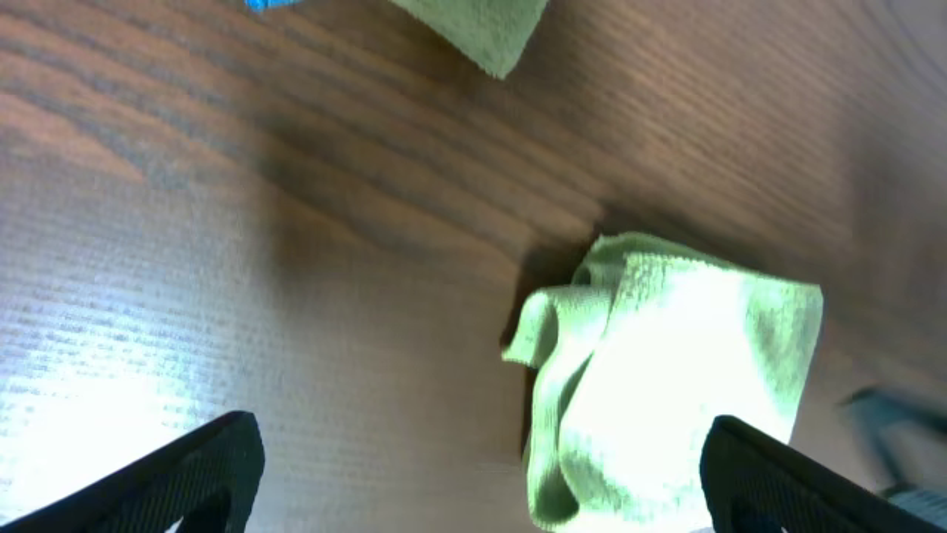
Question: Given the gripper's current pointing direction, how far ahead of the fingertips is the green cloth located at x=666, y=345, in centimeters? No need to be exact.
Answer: Around 10 centimeters to go.

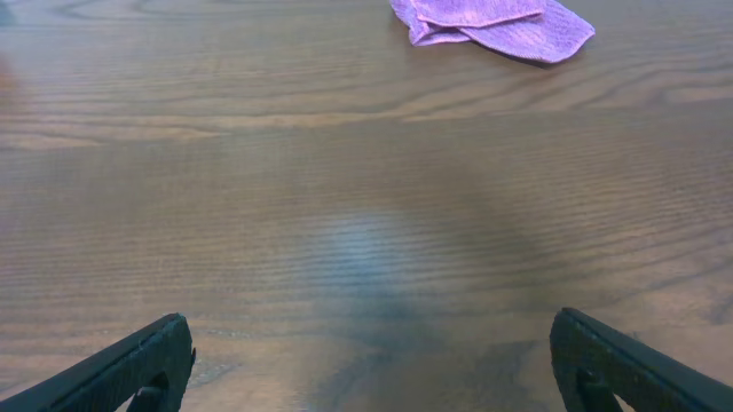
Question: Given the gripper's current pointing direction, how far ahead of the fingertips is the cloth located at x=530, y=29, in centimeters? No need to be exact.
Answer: Around 32 centimeters to go.

